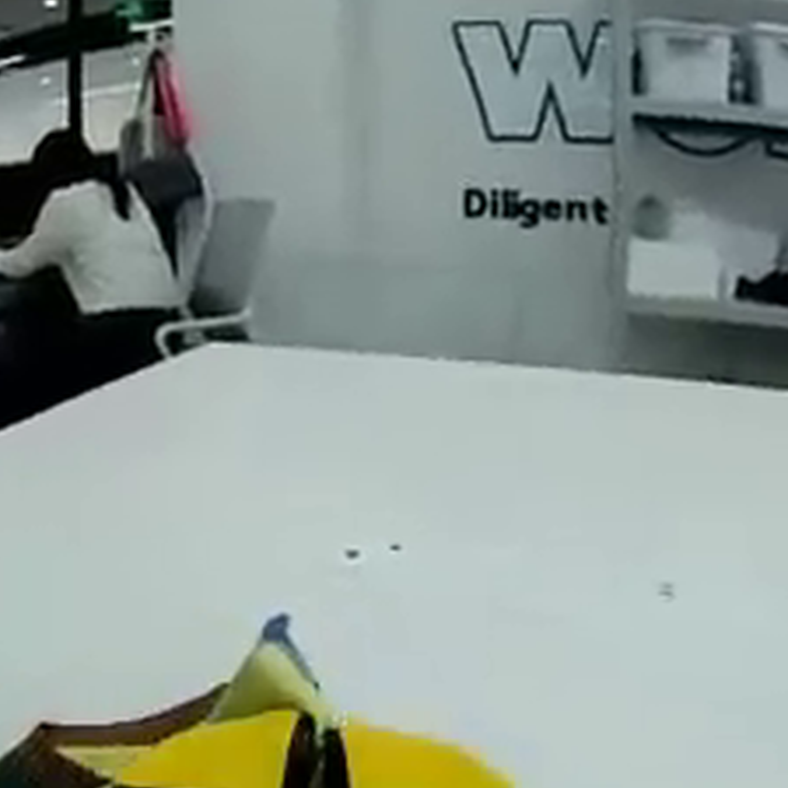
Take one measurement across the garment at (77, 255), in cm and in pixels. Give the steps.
Real span ≈ 36.2 cm
Endpoints: (73, 187), (80, 306)
Apparent span = √((80 - 73)² + (306 - 187)²) = 119 px
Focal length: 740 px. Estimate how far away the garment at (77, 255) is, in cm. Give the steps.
Depth = focal length × real span / apparent span = 740 × 36.2 / 119 = 225.1 cm
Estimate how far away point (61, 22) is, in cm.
363.8
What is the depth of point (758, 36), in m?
1.613
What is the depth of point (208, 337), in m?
2.205
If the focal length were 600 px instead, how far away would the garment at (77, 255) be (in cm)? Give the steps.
Depth = focal length × real span / apparent span = 600 × 36.2 / 119 = 182.5 cm
